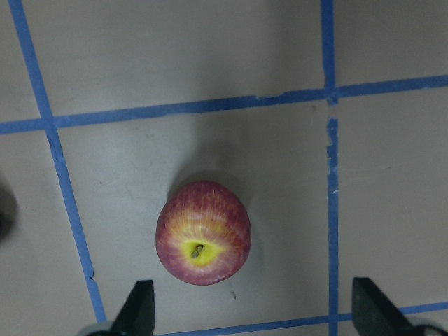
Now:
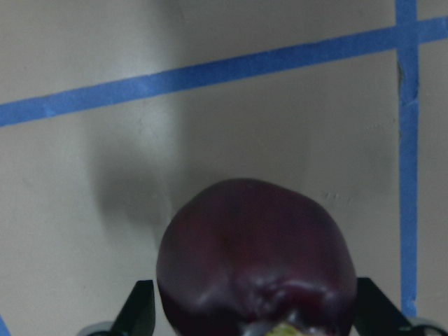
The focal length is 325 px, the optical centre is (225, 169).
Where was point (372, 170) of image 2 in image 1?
[46, 194]
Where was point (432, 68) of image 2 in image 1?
[68, 141]
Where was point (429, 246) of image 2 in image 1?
[95, 243]
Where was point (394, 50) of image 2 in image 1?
[43, 130]
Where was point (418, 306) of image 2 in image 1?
[98, 281]
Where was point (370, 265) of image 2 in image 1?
[59, 251]
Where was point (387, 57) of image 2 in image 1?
[40, 134]
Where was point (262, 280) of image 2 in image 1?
out of view
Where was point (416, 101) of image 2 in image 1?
[63, 158]
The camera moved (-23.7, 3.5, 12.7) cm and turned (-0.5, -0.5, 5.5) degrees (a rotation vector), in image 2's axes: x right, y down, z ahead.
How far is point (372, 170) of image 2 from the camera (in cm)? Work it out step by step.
In image 1: (46, 194)
Lens distortion: small
Without the rotation = (46, 194) rotated by (0.5, 0.5, -5.5) degrees = (53, 208)
Disparity in x = 53 − 372 = -319 px
Pixels from centre = 53 − 225 = -172 px
Depth = (focal length × move right − pixels from centre × move ahead) ÷ disparity = (325 × (-23.7) − (-172) × 12.7) ÷ (-319) = (-7702.5 − (-2184.4)) ÷ (-319) = -5518.1 ÷ (-319) = 17.3 cm
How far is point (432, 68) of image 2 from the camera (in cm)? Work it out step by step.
In image 1: (68, 141)
Lens distortion: small
Without the rotation = (68, 141) rotated by (0.5, 0.5, -5.5) degrees = (69, 153)
Disparity in x = 69 − 432 = -363 px
Pixels from centre = 69 − 225 = -156 px
Depth = (focal length × move right − pixels from centre × move ahead) ÷ disparity = (325 × (-23.7) − (-156) × 12.7) ÷ (-363) = (-7702.5 − (-1981.2)) ÷ (-363) = -5721.3 ÷ (-363) = 15.8 cm
